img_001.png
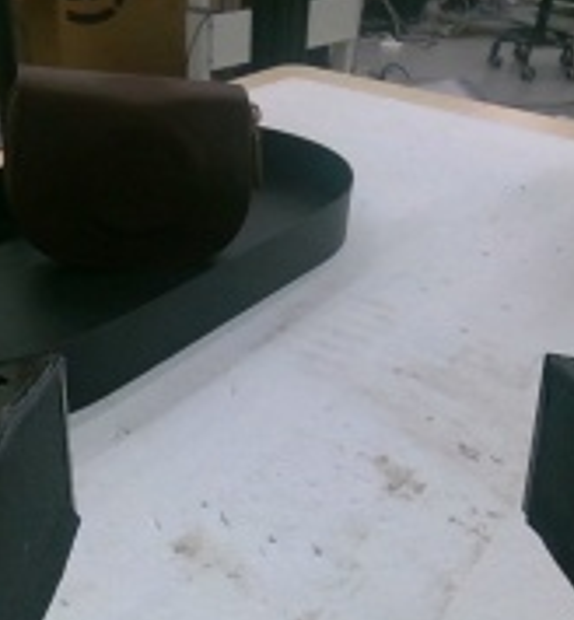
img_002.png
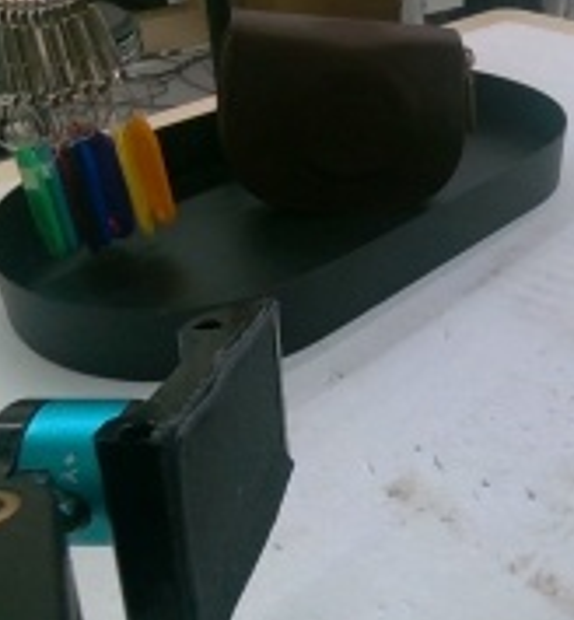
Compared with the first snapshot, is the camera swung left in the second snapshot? Yes.
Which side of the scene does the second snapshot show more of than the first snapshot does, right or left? Left.
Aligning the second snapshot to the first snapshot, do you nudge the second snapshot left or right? Left.
